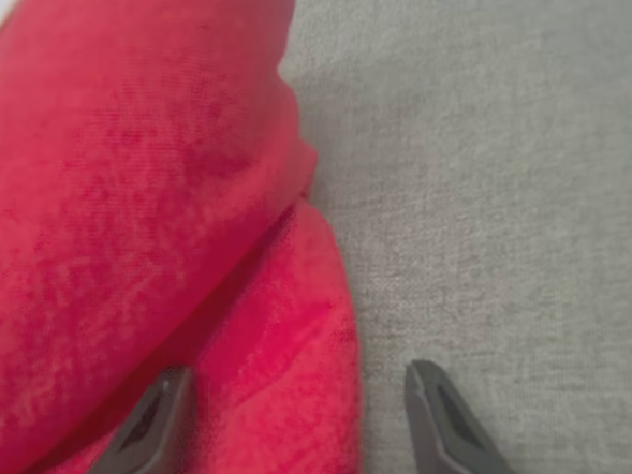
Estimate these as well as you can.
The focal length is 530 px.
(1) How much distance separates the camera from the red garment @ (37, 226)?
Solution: About 78 millimetres.
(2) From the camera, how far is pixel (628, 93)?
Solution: About 104 millimetres.
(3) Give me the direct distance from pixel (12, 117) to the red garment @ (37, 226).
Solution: About 18 millimetres.
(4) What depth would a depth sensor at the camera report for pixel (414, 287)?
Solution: About 100 millimetres.
